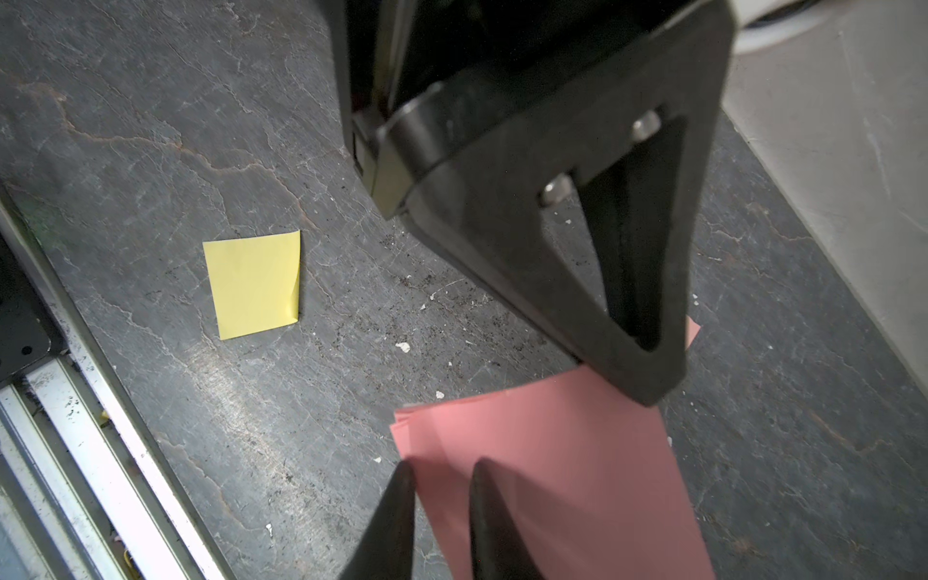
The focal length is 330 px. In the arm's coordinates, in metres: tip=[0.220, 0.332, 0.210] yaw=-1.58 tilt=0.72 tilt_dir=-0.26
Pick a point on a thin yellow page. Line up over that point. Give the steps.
Thin yellow page: pixel (253, 267)
Where the gripper would land: (448, 476)
Gap right in the image: about -0.129 m
Gap up in the image: about 0.107 m
Image right, in the arm's axes = (cos(yaw), sin(yaw)) = (cos(-1.58), sin(-1.58)) = (-0.009, -1.000)
Image up, in the arm's axes = (-sin(yaw), cos(yaw)) = (1.000, -0.009)
Move = gap right * image right + gap up * image up = -0.129 * (-0.009, -1.000) + 0.107 * (1.000, -0.009) = (0.108, 0.128) m
Goal = tip + move = (0.220, 0.332) + (0.108, 0.128) = (0.328, 0.460) m
Distance to move = sqrt(0.108^2 + 0.128^2) = 0.167 m
Already lined up (within 0.02 m)? 0.167 >= 0.02, so no
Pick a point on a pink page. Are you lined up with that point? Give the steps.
Pink page: pixel (587, 478)
Where the gripper would land: (448, 476)
Gap right in the image: about 0.036 m
Gap up in the image: about 0.001 m
Image right, in the arm's axes = (cos(yaw), sin(yaw)) = (cos(-1.58), sin(-1.58)) = (-0.009, -1.000)
Image up, in the arm's axes = (-sin(yaw), cos(yaw)) = (1.000, -0.009)
Move = gap right * image right + gap up * image up = 0.036 * (-0.009, -1.000) + 0.001 * (1.000, -0.009) = (0.001, -0.036) m
Goal = tip + move = (0.220, 0.332) + (0.001, -0.036) = (0.221, 0.296) m
Distance to move = sqrt(0.001^2 + (-0.036)^2) = 0.036 m
Lined up (within 0.02 m)? 0.036 >= 0.02, so no
